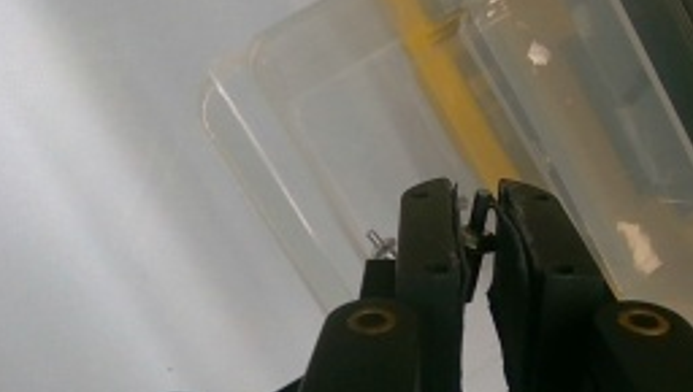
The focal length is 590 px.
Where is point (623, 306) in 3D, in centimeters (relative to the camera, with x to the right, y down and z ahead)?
(3.6, 1.4, 7.2)

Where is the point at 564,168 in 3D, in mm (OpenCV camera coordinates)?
(74, -9, 191)

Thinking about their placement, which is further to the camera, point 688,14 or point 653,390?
point 688,14

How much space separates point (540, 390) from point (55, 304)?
270 mm

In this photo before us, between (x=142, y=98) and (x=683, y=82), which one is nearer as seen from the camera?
(x=683, y=82)

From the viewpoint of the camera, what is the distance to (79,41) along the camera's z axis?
29.4 cm

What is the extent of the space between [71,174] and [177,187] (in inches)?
1.85

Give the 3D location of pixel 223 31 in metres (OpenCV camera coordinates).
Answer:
(-0.058, -0.080, 0.298)

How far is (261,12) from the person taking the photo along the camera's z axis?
0.980 feet

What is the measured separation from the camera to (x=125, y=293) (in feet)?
0.973

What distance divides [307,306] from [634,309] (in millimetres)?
244

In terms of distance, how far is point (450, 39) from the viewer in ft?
0.903

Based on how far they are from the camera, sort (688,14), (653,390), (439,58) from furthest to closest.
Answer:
1. (439,58)
2. (688,14)
3. (653,390)

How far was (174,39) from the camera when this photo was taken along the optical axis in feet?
0.973

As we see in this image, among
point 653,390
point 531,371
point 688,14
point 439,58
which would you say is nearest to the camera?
point 653,390

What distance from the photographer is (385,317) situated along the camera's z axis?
0.246 ft

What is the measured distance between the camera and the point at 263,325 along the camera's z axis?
30.3cm

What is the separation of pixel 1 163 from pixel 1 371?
97mm

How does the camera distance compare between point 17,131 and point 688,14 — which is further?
point 17,131

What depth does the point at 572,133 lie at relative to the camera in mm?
176

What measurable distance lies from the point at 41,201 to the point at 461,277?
0.263 m

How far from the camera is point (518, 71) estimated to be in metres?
0.187

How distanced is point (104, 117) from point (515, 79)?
0.198 m
